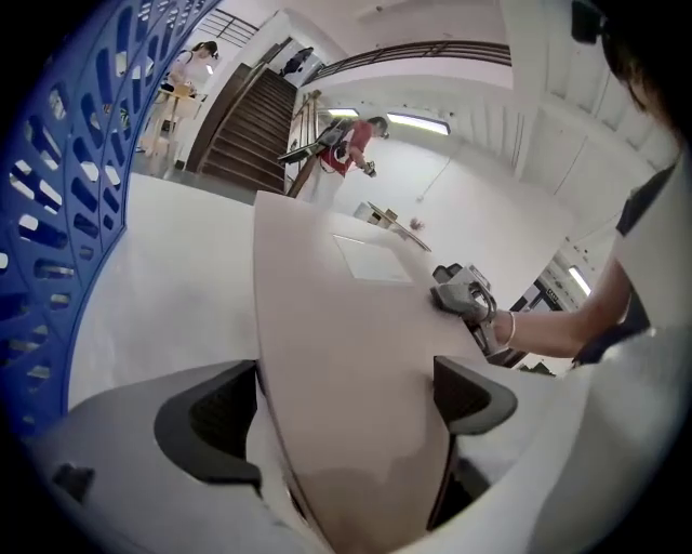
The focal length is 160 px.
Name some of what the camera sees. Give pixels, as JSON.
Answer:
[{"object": "folder", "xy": [347, 324]}]

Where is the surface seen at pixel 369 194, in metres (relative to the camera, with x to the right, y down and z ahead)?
(0.415, -1.649, 2.966)

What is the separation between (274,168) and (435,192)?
258.5cm

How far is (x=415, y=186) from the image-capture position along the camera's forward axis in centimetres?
238.9

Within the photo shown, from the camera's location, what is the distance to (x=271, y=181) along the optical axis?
7.062 ft

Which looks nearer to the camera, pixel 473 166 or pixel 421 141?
pixel 473 166

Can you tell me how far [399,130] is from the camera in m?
2.597

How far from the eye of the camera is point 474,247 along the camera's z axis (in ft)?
6.003

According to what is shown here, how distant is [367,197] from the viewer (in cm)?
298.7

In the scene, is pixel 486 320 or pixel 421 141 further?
pixel 421 141

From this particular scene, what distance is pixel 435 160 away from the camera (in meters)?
2.177

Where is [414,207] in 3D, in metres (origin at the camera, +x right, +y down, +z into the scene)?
(1.069, -1.143, 2.387)

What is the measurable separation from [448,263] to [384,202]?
5.031 feet

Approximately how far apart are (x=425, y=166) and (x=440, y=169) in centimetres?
28.1

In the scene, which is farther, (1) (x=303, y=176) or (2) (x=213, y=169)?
(1) (x=303, y=176)

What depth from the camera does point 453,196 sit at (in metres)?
2.008

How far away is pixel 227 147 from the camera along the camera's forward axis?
159.3 cm

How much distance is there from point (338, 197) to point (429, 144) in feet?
7.019
